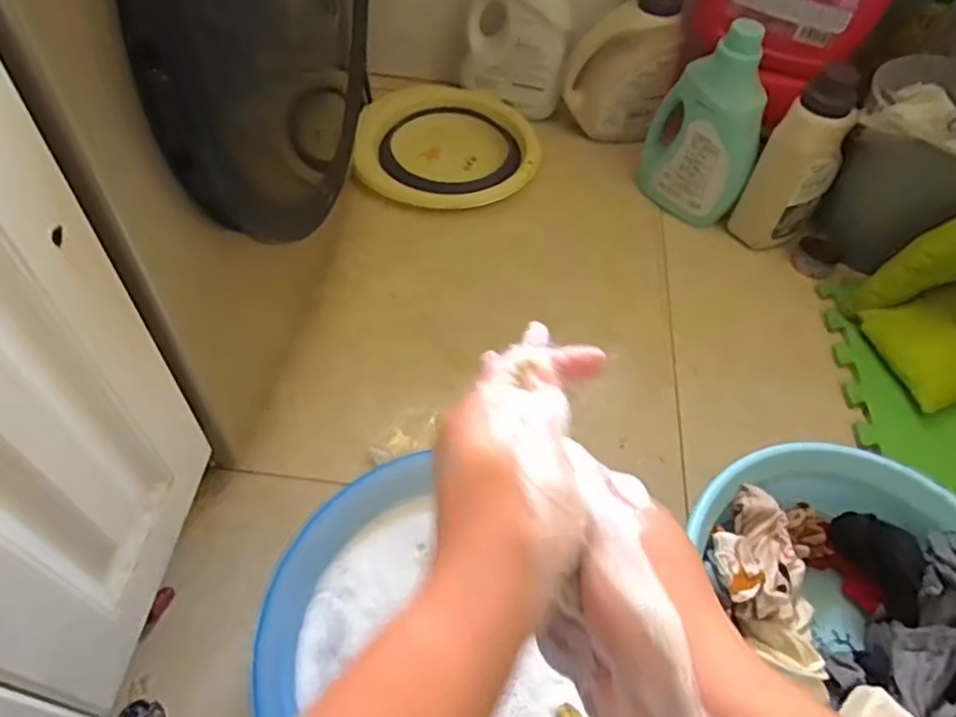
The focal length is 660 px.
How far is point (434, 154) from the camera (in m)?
1.095
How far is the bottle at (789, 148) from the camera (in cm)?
96.6
